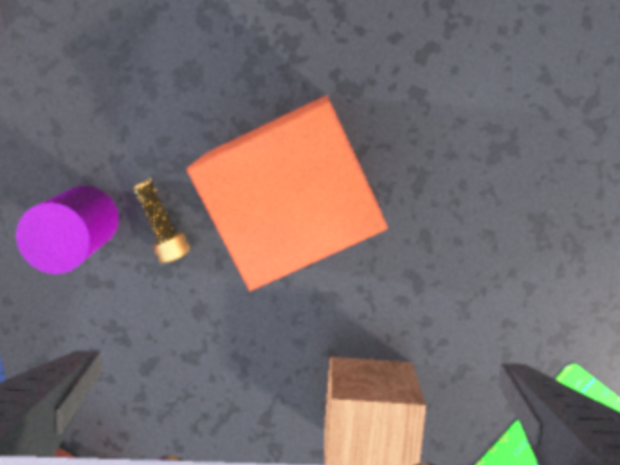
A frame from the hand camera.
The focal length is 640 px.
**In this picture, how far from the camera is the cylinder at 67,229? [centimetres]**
22 cm

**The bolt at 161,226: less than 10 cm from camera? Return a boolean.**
false

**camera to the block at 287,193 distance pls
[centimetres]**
20 cm

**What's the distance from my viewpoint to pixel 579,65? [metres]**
0.23 m

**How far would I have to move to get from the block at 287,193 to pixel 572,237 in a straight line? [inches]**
5 in

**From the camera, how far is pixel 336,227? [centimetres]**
21 cm

